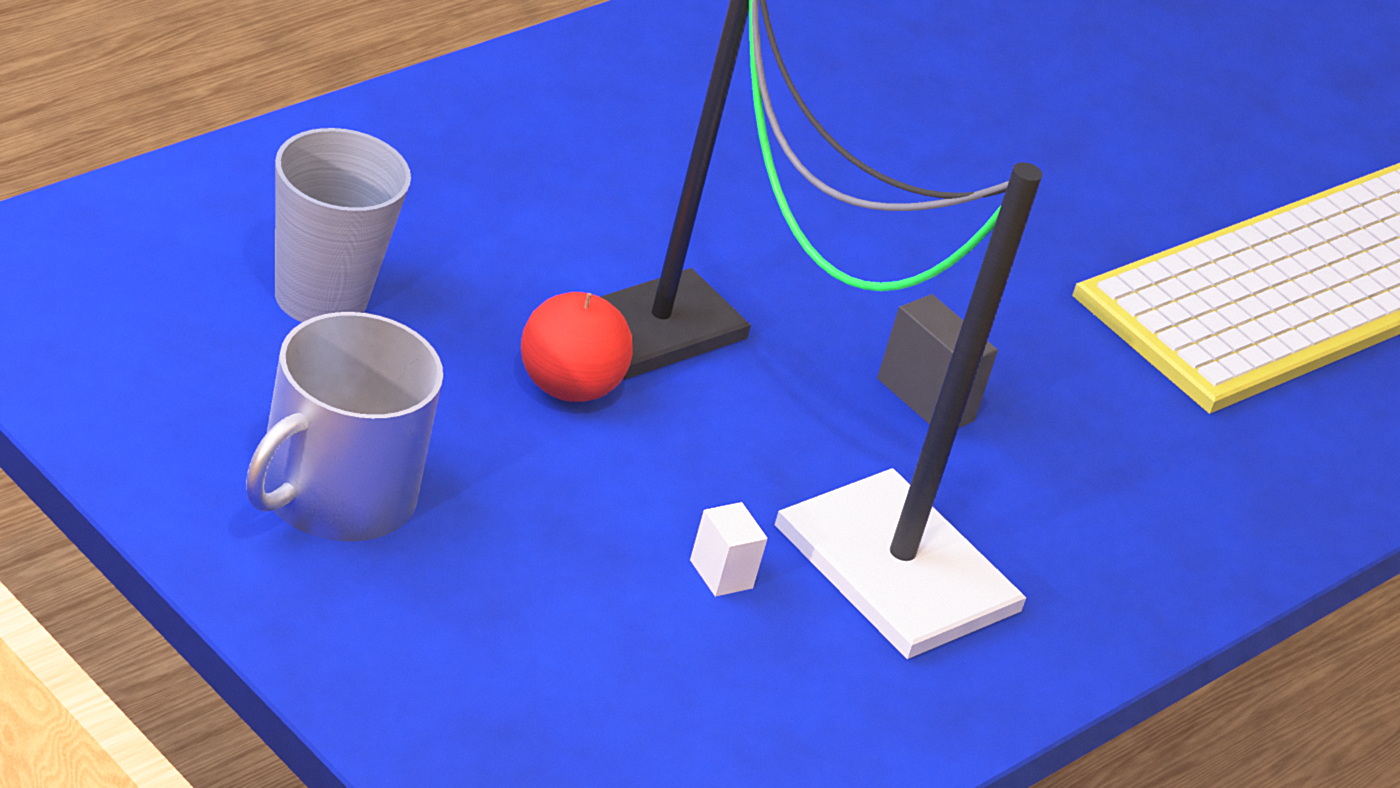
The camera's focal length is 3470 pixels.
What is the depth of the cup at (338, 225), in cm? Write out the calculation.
Real size ≈ 7.1 cm
Opposite edges: (275, 225), (395, 225)
Size in pixels = 395 − 275 = 120 px
Depth = focal length × real size ÷ size in pixels = 3470 × 7.1 ÷ 120 = 205.3 cm
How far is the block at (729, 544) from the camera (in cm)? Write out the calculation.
Real size ≈ 5.5 cm
Opposite edges: (715, 595), (741, 503)
Size in pixels = √((741 − 715)² + (595 − 503)²) = 96 px
Depth = focal length × real size ÷ size in pixels = 3470 × 5.5 ÷ 96 = 198.8 cm
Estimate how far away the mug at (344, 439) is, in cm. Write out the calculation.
Real size ≈ 12.9 cm
Opposite edges: (318, 536), (378, 316)
Size in pixels = √((378 − 318)² + (536 − 316)²) = 228 px
Depth = focal length × real size ÷ size in pixels = 3470 × 12.9 ÷ 228 = 196.3 cm
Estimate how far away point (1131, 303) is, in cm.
225.8
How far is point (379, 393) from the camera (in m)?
1.998
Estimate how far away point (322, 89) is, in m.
3.363
